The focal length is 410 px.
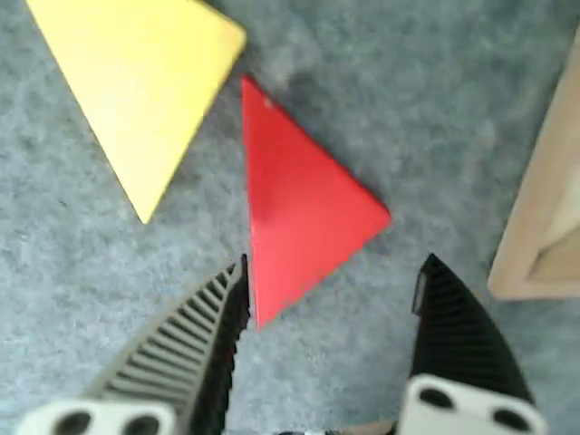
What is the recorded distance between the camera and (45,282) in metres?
0.156

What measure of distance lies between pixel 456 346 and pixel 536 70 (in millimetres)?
89

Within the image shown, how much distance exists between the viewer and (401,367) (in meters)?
0.190

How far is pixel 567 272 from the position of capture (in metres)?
0.159

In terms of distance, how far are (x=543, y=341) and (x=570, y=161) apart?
95 mm

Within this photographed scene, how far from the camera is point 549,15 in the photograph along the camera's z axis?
0.115 metres

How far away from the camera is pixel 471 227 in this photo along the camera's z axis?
0.152m

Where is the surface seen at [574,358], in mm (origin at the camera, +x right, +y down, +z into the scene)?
(136, 66, 194)

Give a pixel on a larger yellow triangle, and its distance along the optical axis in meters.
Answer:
(137,82), 0.114 meters

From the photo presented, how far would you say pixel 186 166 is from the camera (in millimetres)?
135

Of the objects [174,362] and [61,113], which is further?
[61,113]

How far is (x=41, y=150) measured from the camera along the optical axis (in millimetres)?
130

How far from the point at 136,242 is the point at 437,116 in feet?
0.367

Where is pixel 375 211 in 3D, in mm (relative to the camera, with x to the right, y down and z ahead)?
(30, -3, 143)

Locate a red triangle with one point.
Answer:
[299, 207]

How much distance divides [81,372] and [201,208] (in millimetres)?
103

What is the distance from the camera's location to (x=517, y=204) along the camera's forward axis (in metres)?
0.143

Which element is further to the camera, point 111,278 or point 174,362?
point 111,278

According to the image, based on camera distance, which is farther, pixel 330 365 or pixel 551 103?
pixel 330 365
